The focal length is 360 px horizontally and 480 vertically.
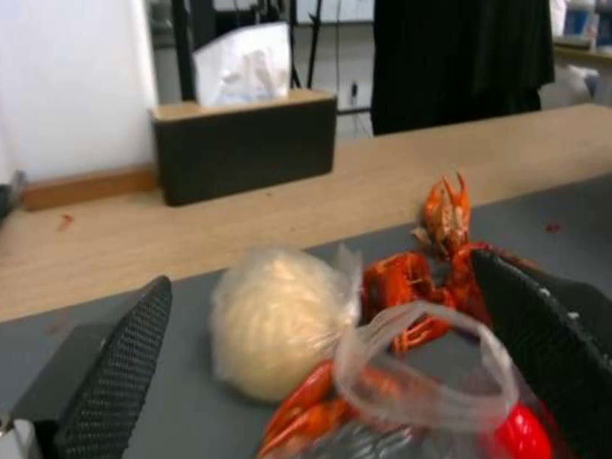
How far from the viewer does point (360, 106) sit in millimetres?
2607

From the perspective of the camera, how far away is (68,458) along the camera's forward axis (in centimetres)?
6.7

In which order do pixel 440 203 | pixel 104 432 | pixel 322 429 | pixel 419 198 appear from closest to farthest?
pixel 104 432, pixel 322 429, pixel 440 203, pixel 419 198

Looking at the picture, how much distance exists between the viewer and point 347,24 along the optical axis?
2.395 meters

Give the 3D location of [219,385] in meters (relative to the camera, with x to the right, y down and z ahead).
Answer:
(-0.055, 0.075, 0.227)

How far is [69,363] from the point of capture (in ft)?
0.257

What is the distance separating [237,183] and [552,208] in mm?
352

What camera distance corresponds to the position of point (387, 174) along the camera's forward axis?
497 millimetres

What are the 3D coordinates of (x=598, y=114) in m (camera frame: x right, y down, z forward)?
(0.557, -0.164, 0.727)

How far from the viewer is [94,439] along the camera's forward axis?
0.075 m

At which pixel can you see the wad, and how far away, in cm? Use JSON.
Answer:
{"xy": [273, 329], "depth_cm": 21.3}

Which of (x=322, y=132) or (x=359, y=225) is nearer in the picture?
(x=359, y=225)

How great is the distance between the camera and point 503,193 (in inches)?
16.93

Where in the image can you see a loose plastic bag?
(422, 374)

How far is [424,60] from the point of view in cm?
85.9

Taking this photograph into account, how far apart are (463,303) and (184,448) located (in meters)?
0.195

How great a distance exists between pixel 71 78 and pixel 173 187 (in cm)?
15.3

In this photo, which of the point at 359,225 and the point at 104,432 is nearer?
the point at 104,432

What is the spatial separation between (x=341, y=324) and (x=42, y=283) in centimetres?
27.4
